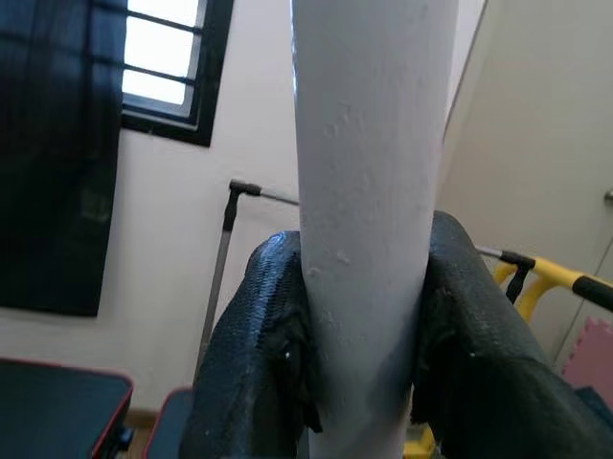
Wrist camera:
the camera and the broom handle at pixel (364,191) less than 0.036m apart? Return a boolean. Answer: false
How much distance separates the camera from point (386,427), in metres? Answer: around 0.077m
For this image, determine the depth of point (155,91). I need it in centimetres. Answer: around 88.6cm
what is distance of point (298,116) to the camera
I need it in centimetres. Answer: around 6.1cm
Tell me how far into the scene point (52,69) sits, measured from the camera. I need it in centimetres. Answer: around 80.8cm
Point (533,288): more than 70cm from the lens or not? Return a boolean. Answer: true
